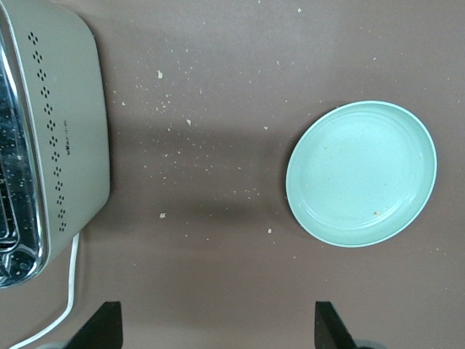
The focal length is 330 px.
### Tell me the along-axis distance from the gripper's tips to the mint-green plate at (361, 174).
28.4 centimetres

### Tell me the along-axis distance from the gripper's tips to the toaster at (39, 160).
9.3 centimetres

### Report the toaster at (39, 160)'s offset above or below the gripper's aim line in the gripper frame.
up: 7.3 centimetres

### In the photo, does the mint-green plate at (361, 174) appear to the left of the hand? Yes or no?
no

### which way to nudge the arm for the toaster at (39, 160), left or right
left

